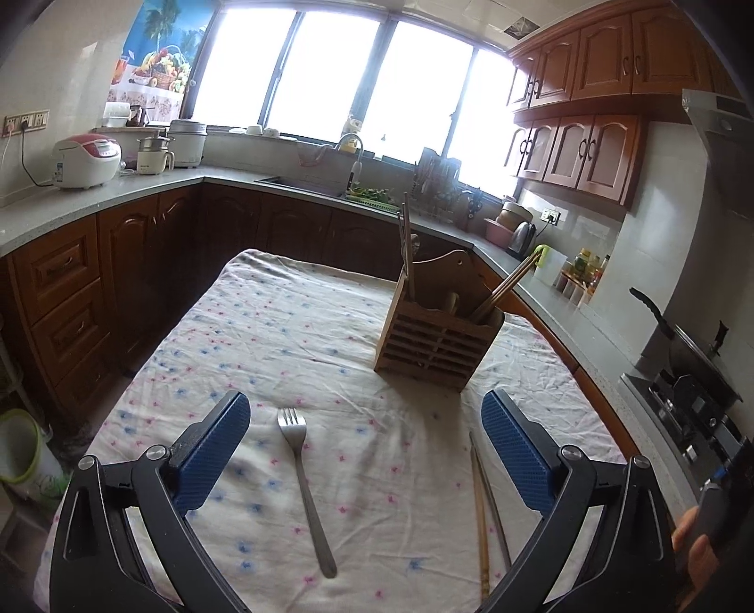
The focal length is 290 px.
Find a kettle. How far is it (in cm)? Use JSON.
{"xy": [521, 238], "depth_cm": 140.4}
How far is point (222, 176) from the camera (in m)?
1.280
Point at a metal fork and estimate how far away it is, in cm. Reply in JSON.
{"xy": [307, 486], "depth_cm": 22.6}
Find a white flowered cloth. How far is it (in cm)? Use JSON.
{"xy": [292, 330], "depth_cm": 42.9}
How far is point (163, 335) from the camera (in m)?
1.217
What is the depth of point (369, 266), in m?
1.441
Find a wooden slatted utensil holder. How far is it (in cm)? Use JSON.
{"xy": [436, 337], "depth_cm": 37.2}
